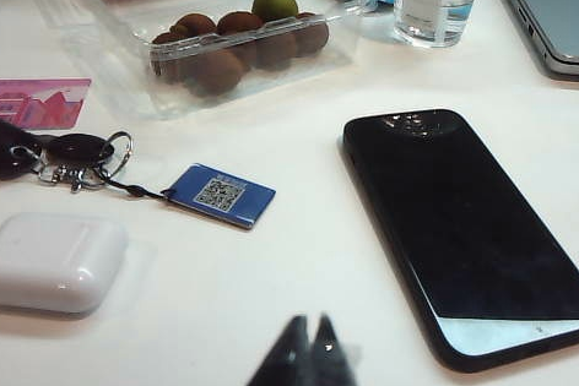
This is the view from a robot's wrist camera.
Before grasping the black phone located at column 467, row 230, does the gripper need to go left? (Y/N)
N

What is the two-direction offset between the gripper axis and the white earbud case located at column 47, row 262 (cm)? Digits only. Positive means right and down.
-12.1, 8.4

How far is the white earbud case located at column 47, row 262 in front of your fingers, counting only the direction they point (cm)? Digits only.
10.4

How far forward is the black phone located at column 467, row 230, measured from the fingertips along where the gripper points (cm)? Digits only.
15.1

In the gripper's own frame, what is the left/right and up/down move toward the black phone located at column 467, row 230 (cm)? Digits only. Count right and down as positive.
5.9, 10.6

